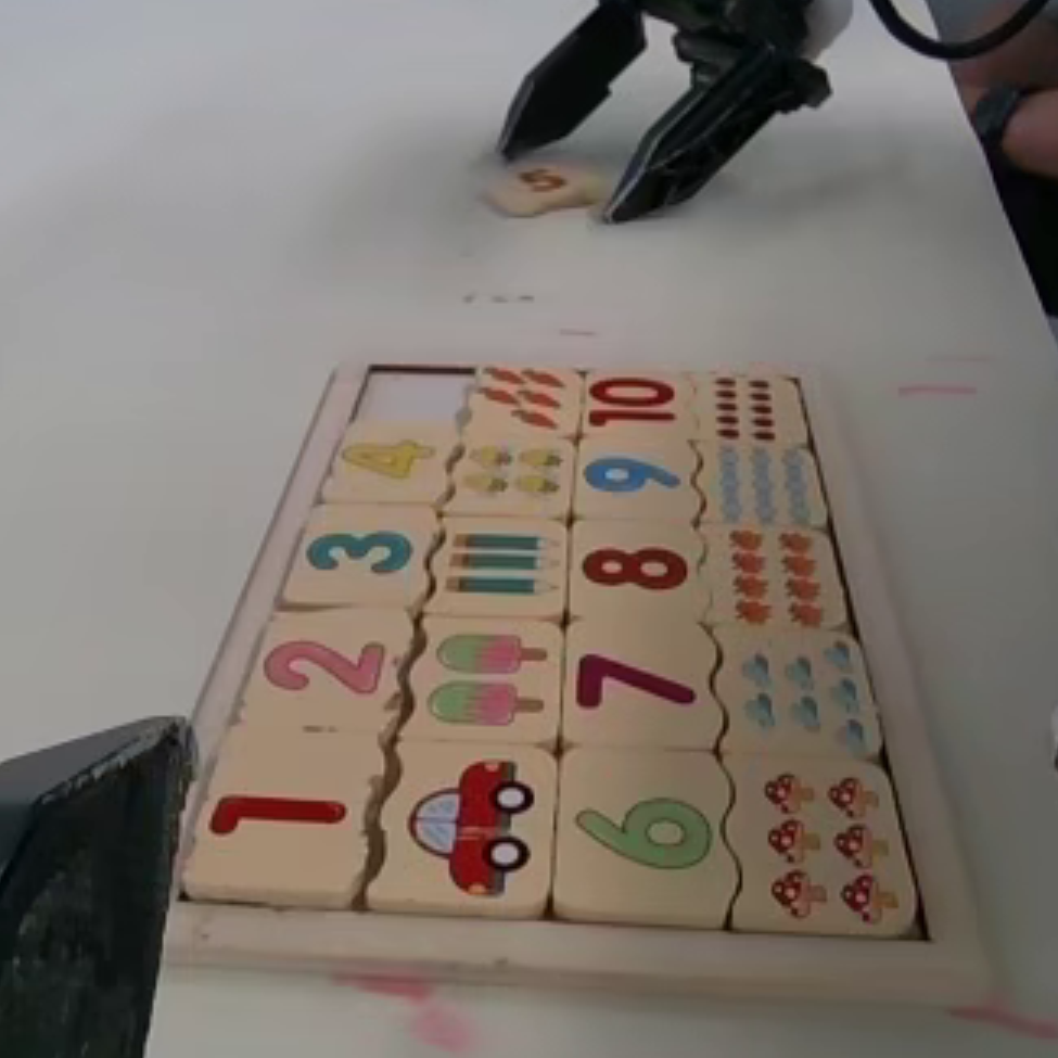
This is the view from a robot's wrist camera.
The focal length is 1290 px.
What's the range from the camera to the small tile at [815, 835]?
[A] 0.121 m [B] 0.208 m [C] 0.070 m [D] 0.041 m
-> B
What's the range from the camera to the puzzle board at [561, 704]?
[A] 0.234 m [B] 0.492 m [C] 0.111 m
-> A
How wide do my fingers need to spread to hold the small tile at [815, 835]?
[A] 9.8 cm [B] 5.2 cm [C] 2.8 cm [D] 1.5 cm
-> C
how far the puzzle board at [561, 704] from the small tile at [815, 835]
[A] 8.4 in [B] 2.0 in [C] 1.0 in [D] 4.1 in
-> B
